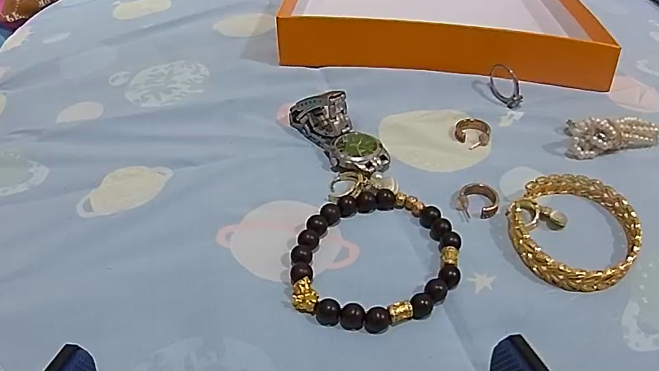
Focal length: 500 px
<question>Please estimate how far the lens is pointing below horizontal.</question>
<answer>41°</answer>
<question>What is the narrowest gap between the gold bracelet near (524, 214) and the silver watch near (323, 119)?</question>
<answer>5.7 centimetres</answer>
